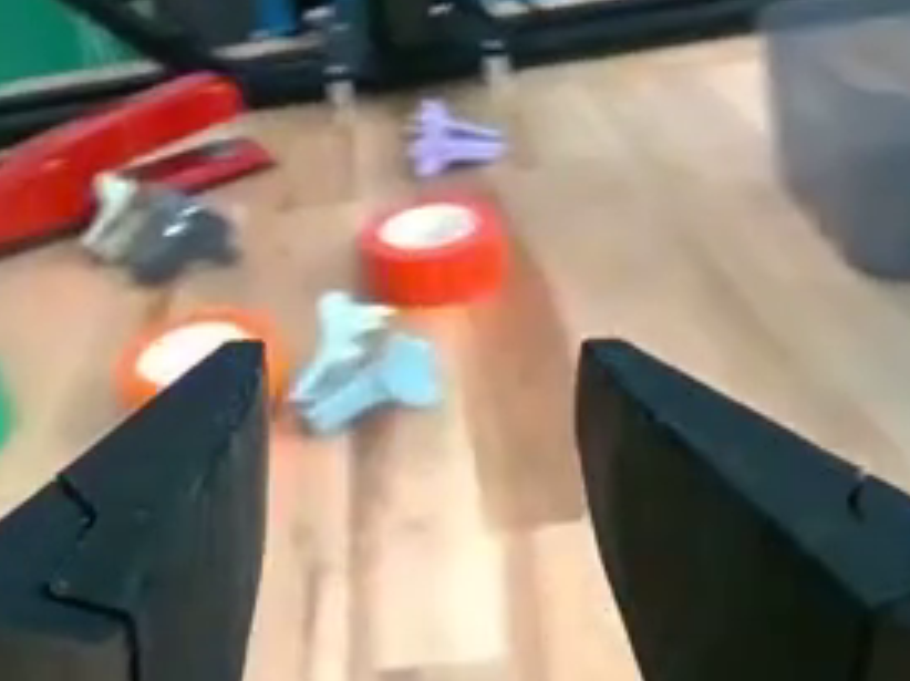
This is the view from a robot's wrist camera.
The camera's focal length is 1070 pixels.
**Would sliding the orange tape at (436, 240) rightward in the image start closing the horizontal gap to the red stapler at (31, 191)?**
No

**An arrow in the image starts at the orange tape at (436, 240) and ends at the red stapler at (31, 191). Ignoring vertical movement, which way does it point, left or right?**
Left

